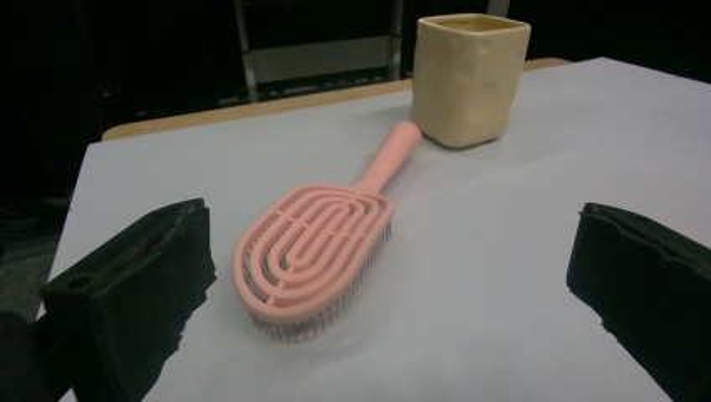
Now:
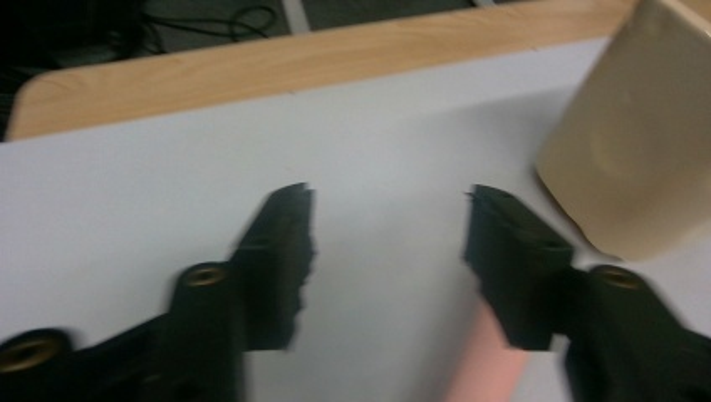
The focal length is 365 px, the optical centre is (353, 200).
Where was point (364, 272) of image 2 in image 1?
[321, 165]
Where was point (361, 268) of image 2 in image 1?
[319, 164]
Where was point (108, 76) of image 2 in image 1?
[157, 123]
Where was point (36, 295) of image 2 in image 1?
[138, 186]
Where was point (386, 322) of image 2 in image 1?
[334, 178]
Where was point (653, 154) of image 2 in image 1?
[439, 80]
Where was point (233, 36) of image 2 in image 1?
hidden
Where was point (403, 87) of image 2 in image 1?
[338, 108]
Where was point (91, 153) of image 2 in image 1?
[159, 140]
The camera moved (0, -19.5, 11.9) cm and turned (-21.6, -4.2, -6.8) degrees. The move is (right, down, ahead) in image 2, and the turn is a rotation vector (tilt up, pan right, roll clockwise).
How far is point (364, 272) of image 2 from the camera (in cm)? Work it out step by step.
Same point in image 1: (321, 165)
Lens distortion: small
With the camera's turn undone = (321, 165) rotated by (21.6, 4.2, 6.8) degrees = (360, 12)
Disparity in y = 12 - 272 = -260 px
Pixels from centre = 12 - 200 = -188 px
Depth = (focal length * move down - pixels from centre * move ahead) / disparity = (365 * (-19.5) - (-188) * 11.9) / (-260) = (-7117.5 - (-2237.2)) / (-260) = -4880.3 / (-260) = 18.8 cm
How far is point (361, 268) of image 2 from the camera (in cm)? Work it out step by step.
Same point in image 1: (319, 164)
Lens distortion: small
With the camera's turn undone = (319, 164) rotated by (21.6, 4.2, 6.8) degrees = (358, 10)
Disparity in y = 10 - 268 = -258 px
Pixels from centre = 10 - 200 = -190 px
Depth = (focal length * move down - pixels from centre * move ahead) / disparity = (365 * (-19.5) - (-190) * 11.9) / (-258) = (-7117.5 - (-2261)) / (-258) = -4856.5 / (-258) = 18.8 cm
